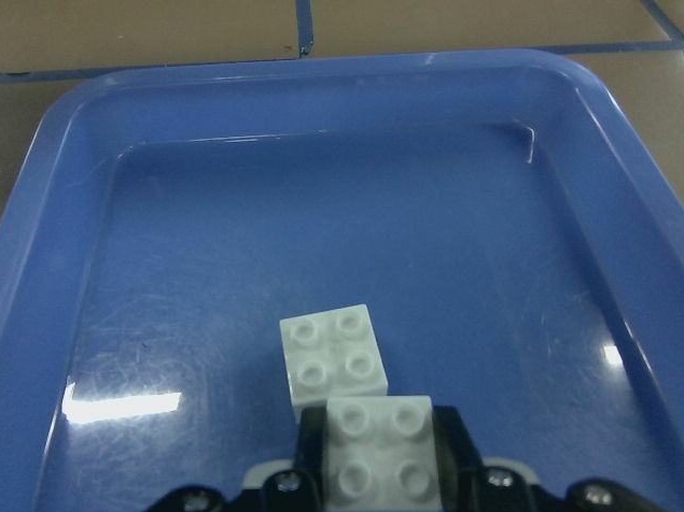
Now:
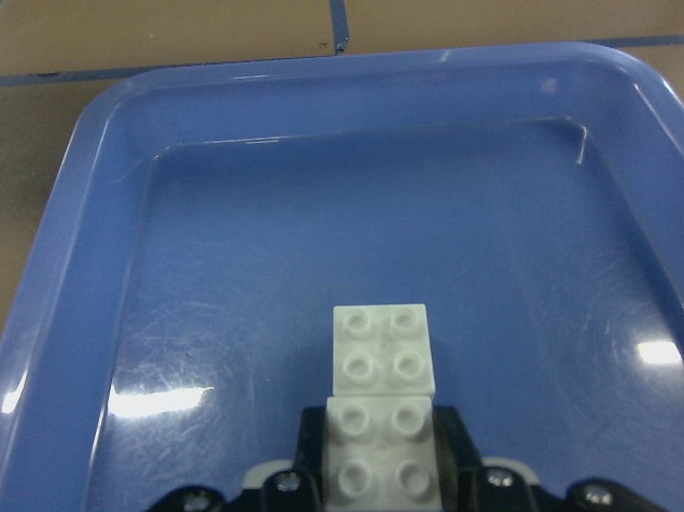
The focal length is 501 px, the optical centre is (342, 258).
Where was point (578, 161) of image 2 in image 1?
[528, 161]
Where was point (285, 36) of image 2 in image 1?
[252, 39]
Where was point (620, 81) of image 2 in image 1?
[564, 86]
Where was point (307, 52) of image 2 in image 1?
[272, 55]
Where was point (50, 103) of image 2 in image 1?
[17, 102]
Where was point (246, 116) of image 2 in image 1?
[208, 117]
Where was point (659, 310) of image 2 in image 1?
[593, 302]
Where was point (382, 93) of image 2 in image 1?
[340, 95]
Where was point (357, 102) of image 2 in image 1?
[315, 104]
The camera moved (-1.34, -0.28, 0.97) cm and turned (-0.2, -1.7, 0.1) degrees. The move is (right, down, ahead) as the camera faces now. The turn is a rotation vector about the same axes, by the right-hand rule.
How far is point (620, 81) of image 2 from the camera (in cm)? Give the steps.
Same point in image 1: (564, 86)
Lens distortion: small
Without the rotation = (564, 86) rotated by (0.2, 1.7, -0.1) degrees = (582, 81)
Parallax in x = 582 − 620 = -38 px
Pixels from centre = 582 − 342 = 240 px
Depth = (focal length × move right − pixels from centre × move ahead) ÷ parallax = (501 × (-1.34) − 240 × 0.97) ÷ (-38) = (-671.34 − 232.8) ÷ (-38) = -904.14 ÷ (-38) = 23.8 cm
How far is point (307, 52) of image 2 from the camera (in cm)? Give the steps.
Same point in image 1: (272, 55)
Lens distortion: small
Without the rotation = (272, 55) rotated by (0.2, 1.7, -0.1) degrees = (287, 54)
Parallax in x = 287 − 307 = -20 px
Pixels from centre = 287 − 342 = -55 px
Depth = (focal length × move right − pixels from centre × move ahead) ÷ parallax = (501 × (-1.34) − (-55) × 0.97) ÷ (-20) = (-671.34 − (-53.35)) ÷ (-20) = -617.99 ÷ (-20) = 30.9 cm
